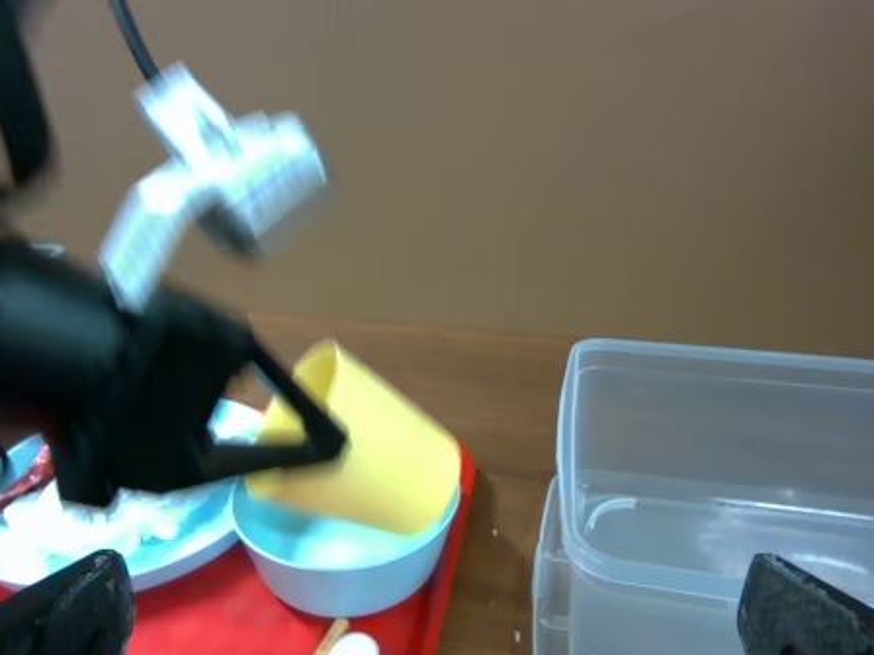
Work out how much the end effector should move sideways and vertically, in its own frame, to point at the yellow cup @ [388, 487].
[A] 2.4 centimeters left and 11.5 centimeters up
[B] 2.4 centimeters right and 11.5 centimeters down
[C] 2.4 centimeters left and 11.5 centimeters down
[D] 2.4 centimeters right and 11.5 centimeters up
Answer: C
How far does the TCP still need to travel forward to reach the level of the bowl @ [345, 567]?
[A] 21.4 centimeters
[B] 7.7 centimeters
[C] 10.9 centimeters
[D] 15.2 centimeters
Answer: D
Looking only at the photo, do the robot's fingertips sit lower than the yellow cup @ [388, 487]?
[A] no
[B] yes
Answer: B
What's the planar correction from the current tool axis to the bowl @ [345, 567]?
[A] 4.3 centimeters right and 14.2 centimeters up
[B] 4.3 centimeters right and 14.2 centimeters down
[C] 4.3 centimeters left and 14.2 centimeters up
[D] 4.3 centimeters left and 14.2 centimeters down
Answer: D
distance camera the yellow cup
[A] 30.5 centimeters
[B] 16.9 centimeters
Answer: A
